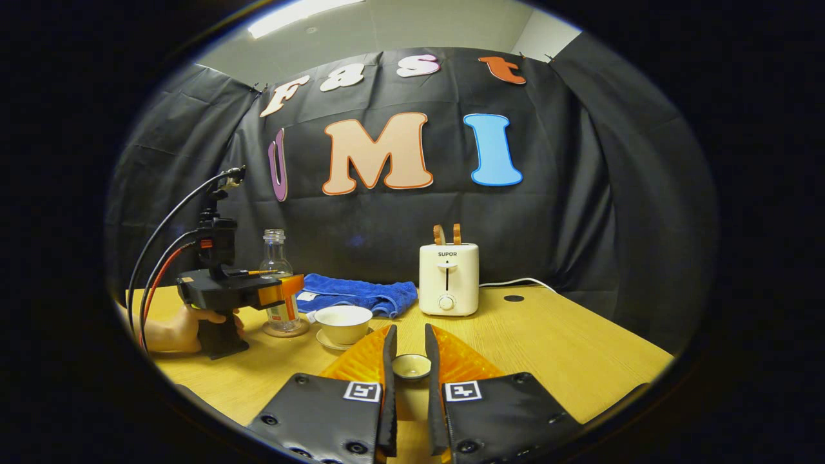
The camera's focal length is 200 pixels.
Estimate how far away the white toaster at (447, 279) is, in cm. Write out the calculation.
Physical size ~ 12.7 cm
Edge pixels: (419, 279), (478, 279)
Size in the image = 478 - 419 = 59 px
Distance = focal length * physical size / size in the image = 200 * 12.7 / 59 = 43.1 cm
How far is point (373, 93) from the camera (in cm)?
64.4
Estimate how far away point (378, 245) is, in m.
0.679
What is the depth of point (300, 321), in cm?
33.4
